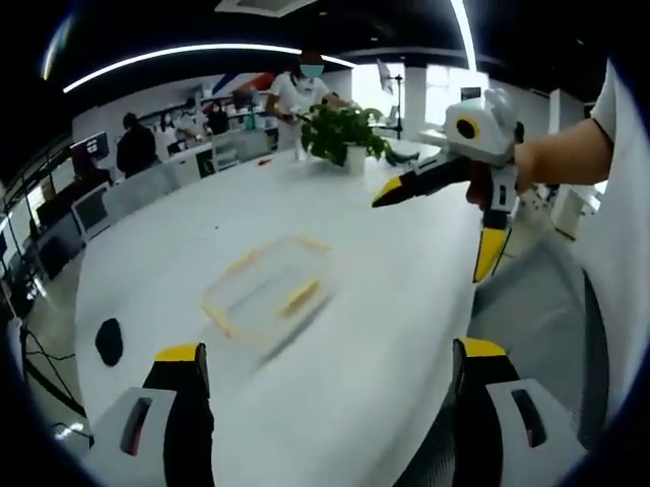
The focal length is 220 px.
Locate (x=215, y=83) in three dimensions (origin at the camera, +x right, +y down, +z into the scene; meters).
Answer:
(-2.640, -3.699, 3.403)

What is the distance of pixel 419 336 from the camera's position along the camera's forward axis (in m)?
0.260

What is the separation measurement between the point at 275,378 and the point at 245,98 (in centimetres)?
446.8

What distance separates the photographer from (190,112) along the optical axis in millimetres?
3104

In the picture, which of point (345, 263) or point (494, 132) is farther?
point (345, 263)

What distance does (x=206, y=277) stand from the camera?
0.360 meters

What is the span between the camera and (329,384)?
0.213m

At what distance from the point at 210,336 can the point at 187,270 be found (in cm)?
18.6

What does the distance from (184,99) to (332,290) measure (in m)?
5.102

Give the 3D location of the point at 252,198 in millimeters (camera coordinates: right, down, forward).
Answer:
(-255, -150, 662)

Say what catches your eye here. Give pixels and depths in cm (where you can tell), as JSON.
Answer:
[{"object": "clear food container", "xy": [266, 292]}, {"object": "white tabletop", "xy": [406, 304], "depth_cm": 30.6}]

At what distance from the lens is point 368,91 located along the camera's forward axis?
445.6 centimetres

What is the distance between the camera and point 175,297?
1.029 feet

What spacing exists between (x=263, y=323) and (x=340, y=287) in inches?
5.27

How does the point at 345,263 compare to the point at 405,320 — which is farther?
the point at 345,263

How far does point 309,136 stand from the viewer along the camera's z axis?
0.747 m

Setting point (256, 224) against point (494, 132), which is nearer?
point (494, 132)

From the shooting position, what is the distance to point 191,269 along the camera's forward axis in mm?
378
